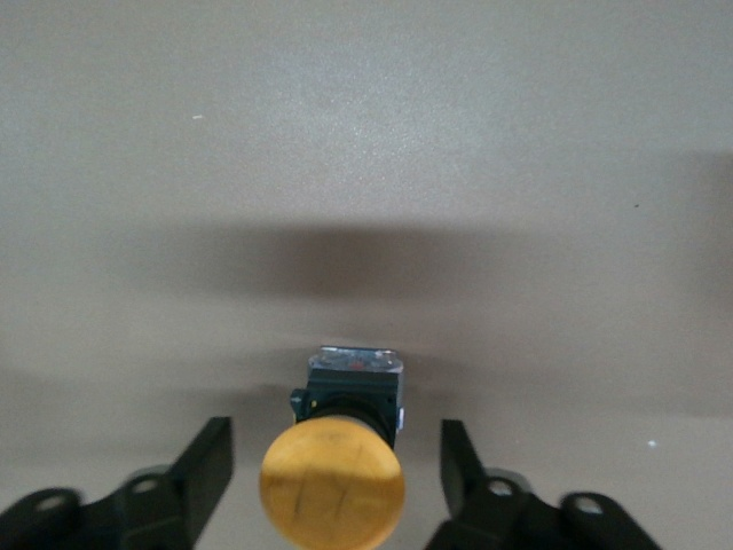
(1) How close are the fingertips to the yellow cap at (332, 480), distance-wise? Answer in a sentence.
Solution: The gap is 5.3 cm.
